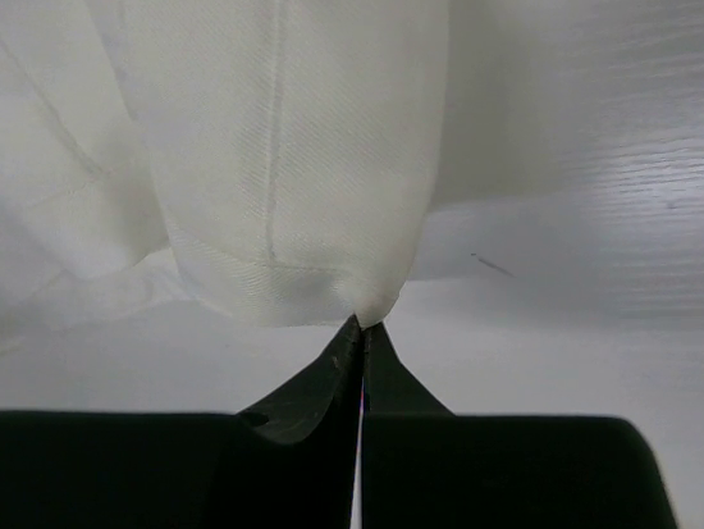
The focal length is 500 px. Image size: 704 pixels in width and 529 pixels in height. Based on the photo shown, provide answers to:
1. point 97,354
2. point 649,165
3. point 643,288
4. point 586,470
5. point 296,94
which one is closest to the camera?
point 586,470

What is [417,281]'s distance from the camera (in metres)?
0.18

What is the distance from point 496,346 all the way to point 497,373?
15mm

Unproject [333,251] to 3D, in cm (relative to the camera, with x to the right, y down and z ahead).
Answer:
(-0.5, -0.4, 13.9)

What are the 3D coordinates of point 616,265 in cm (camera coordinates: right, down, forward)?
(8.9, 0.0, 16.2)

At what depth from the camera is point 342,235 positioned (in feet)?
0.45

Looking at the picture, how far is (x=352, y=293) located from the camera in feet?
0.47

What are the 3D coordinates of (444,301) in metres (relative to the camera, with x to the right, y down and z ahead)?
(0.035, 0.014, 0.187)

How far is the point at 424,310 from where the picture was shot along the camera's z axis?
0.630 feet

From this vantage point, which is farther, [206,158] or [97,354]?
[97,354]

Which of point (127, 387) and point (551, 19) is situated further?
point (127, 387)

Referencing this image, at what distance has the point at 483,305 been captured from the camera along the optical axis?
0.18m

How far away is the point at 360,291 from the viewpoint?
0.472ft

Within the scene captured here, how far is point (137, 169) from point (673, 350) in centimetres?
20.4

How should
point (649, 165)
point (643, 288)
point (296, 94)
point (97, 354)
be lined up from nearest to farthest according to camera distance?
point (296, 94)
point (649, 165)
point (643, 288)
point (97, 354)

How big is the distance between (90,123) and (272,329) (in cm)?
10.3

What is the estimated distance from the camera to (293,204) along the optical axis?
0.436 ft

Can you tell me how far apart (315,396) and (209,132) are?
0.07 metres

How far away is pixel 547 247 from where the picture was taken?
0.541 ft

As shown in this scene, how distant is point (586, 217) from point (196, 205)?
0.12m

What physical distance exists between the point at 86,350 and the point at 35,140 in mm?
113

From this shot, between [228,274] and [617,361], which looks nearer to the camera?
[228,274]

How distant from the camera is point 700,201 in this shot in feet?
0.47
